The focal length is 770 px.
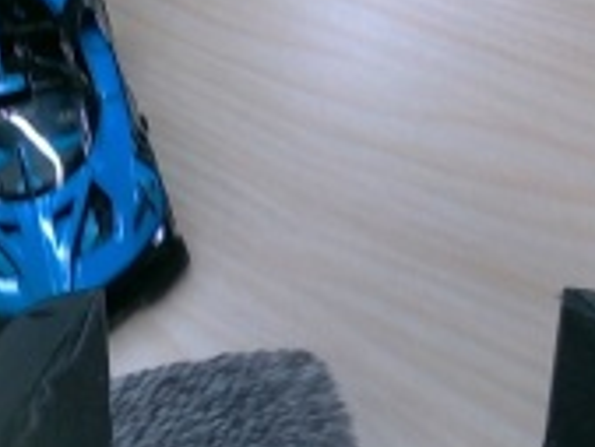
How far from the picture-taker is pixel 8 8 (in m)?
0.237

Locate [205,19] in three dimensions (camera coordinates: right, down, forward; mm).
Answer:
(-33, -72, 278)

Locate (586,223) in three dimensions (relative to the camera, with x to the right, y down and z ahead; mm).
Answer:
(76, 0, 207)

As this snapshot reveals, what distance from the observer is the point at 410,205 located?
21.5cm

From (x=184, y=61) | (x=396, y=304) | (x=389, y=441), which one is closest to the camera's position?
(x=389, y=441)

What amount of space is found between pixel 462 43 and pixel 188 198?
0.108m

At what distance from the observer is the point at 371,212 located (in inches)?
8.40

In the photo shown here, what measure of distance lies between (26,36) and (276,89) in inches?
3.05

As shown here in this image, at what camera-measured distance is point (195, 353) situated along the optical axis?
0.185 meters

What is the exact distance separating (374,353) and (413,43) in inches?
4.82

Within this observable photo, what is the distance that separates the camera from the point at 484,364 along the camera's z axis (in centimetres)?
17.9

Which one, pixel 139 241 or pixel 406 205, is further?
pixel 406 205

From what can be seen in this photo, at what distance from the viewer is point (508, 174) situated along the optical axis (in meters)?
0.221

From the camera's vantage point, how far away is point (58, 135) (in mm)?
202

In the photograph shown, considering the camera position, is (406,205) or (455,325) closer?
(455,325)

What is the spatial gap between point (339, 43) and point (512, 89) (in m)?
0.059

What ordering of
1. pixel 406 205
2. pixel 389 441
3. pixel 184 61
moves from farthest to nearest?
pixel 184 61, pixel 406 205, pixel 389 441

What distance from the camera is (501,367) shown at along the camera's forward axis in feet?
0.587

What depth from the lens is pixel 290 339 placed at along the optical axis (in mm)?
187

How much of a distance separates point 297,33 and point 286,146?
0.184ft

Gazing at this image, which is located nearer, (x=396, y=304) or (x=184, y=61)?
(x=396, y=304)

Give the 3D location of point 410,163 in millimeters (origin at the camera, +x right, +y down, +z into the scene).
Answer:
(32, -17, 225)

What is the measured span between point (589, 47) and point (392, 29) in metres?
0.064
